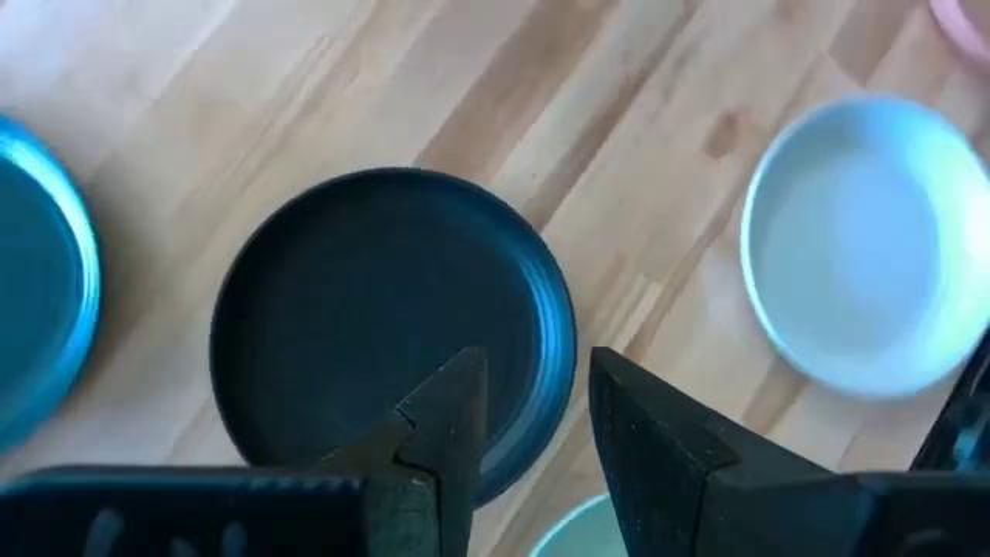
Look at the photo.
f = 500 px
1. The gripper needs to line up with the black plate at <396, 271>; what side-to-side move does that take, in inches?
That's 2.8 inches left.
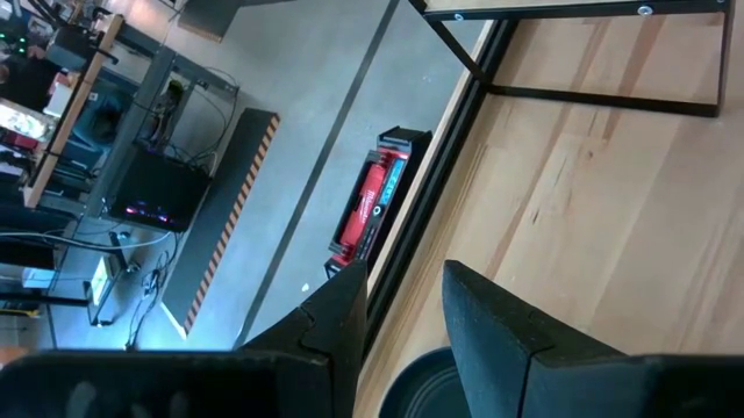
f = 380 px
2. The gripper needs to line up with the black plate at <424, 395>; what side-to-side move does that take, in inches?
That's 1.5 inches right.
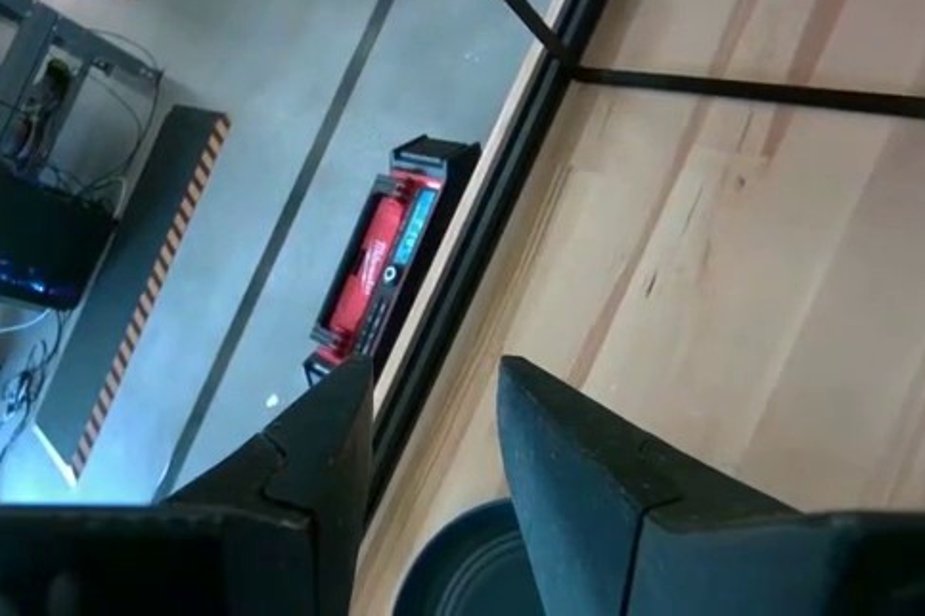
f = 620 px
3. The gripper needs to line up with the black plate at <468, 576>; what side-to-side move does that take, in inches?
That's 1.5 inches right.
